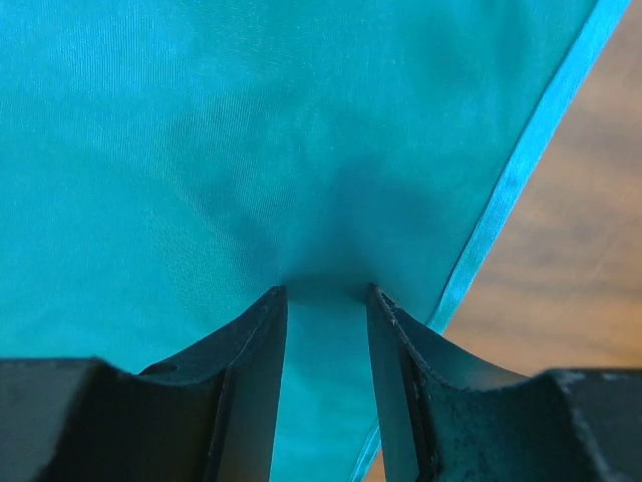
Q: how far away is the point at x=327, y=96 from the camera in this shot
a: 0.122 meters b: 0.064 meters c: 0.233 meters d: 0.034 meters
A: a
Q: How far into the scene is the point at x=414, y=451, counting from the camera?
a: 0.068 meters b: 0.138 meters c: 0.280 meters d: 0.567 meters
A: a
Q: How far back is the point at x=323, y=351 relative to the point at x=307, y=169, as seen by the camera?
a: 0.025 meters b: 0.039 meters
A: b
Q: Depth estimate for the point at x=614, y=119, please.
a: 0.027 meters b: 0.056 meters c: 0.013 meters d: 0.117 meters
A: d
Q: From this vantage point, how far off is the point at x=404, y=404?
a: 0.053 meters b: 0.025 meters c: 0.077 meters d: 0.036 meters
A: c
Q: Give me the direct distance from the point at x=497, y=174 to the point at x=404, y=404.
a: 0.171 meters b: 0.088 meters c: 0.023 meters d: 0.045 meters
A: b
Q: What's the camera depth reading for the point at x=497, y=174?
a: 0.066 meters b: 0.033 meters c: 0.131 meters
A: c
